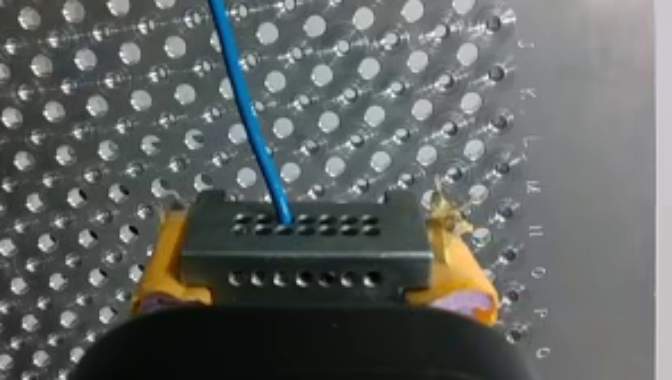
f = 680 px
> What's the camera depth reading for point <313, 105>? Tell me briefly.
29.0 cm.
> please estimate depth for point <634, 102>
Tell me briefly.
Point <634, 102> sits about 28.4 cm away.
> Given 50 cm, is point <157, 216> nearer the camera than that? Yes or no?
Yes.
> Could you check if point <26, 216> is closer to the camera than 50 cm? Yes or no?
Yes.
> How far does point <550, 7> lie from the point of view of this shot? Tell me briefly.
It's 27.4 cm away.
